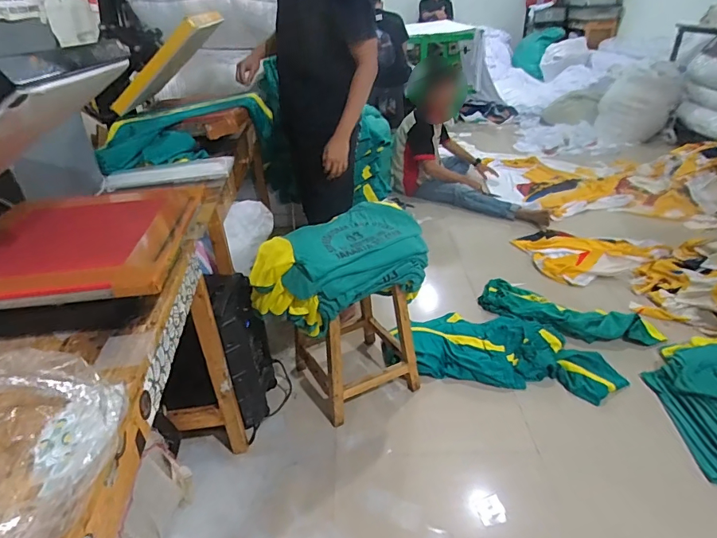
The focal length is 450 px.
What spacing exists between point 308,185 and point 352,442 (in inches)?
37.64

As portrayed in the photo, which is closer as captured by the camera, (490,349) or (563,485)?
(563,485)

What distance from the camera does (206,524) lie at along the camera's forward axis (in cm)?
120.1

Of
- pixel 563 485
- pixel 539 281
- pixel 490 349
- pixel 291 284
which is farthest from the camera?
pixel 539 281

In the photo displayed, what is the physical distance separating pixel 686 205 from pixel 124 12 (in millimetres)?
2652

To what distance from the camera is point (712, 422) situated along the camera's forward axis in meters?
1.316

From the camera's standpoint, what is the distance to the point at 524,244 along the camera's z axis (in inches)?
89.23

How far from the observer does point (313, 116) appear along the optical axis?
1.626 metres

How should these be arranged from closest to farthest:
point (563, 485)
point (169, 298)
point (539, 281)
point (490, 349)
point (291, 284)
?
point (169, 298)
point (291, 284)
point (563, 485)
point (490, 349)
point (539, 281)

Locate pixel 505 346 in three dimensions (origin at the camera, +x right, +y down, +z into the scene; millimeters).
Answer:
(516, 274, 1611)

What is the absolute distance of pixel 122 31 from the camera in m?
1.367

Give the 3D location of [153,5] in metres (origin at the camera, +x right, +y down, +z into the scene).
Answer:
(-0.888, -1.134, 1.912)

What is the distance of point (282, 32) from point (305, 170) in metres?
0.479

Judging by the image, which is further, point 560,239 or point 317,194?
point 560,239

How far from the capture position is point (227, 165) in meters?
1.281

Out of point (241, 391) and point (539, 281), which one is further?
point (539, 281)

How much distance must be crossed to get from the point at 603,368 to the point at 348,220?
973 millimetres

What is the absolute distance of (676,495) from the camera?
1250mm

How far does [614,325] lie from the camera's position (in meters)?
1.577

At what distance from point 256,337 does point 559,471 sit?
0.972 m

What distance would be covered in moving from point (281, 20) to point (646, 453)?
1.730m

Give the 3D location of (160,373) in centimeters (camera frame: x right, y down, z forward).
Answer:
(-33.1, 17.4, 74.0)

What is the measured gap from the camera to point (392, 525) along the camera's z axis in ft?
3.696
